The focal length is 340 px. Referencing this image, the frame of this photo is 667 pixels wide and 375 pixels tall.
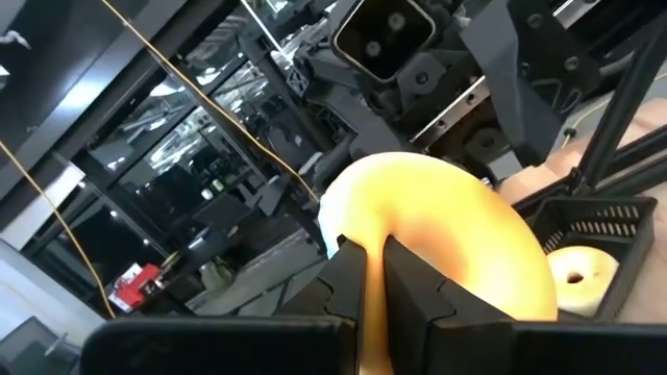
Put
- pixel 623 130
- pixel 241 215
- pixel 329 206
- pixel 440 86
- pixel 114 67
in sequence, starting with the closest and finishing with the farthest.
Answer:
pixel 329 206 < pixel 440 86 < pixel 623 130 < pixel 241 215 < pixel 114 67

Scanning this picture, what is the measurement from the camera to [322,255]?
9.464 feet

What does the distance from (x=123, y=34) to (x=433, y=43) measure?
339.7 cm

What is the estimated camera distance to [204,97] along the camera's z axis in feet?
9.776

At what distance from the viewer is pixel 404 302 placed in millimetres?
72

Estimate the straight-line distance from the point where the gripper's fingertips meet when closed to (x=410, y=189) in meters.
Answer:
0.026

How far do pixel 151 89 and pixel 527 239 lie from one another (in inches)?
145.47

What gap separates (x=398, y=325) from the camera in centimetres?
7.7

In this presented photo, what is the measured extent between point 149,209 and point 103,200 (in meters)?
0.457

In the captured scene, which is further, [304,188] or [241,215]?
[304,188]

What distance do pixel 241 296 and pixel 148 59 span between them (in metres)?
2.317

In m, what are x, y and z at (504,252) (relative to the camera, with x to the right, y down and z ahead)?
(0.058, 0.021, 0.116)

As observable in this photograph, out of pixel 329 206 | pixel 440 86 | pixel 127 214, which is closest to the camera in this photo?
pixel 329 206

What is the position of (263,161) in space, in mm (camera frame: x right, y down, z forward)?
(-736, -290, 3383)

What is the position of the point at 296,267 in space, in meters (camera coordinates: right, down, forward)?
(-0.364, 0.691, 3.057)

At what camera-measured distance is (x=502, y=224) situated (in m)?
0.121

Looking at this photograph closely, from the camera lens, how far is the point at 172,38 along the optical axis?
2.741m

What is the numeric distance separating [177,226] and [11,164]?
64.19 inches

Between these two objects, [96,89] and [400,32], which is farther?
[96,89]

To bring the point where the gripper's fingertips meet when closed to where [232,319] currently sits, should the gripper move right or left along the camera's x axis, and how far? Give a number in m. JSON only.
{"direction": "left", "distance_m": 0.021}

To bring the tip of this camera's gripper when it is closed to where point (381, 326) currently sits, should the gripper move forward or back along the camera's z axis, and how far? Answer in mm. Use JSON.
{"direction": "back", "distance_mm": 25}

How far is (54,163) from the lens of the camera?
333.9cm

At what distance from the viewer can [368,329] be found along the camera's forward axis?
0.272ft

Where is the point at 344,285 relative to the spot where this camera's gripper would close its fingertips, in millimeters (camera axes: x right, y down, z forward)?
(-8, 1, -40)

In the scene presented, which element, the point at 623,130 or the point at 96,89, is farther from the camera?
the point at 96,89

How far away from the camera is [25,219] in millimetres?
3544

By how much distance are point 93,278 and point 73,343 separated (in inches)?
27.76
